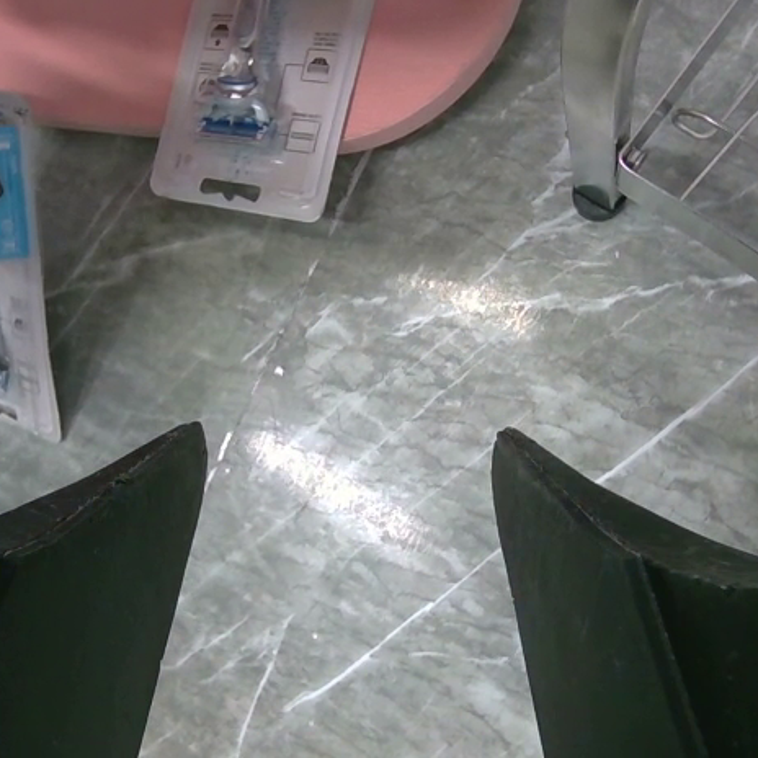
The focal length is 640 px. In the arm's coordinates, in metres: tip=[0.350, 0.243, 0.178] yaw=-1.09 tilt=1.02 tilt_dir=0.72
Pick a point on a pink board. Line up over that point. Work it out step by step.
Pink board: at (84, 43)
Spot straight below the gripper: (485, 435)
Offset right in the image: about -0.220 m
Offset up in the image: about 0.223 m
Image right, in the arm's axes = (cos(yaw), sin(yaw)) = (cos(-1.09), sin(-1.09)) = (0.462, -0.887)
Image up, in the arm's axes = (-sin(yaw), cos(yaw)) = (0.887, 0.462)
Move = offset right * image right + offset up * image up = -0.220 * (0.462, -0.887) + 0.223 * (0.887, 0.462) = (0.096, 0.298) m
New position = tip + move = (0.350, 0.243) + (0.096, 0.298) = (0.446, 0.541) m
Length of the move = sqrt(0.096^2 + 0.298^2) = 0.313 m
Lined up already (within 0.02 m)? 0.313 >= 0.02, so no
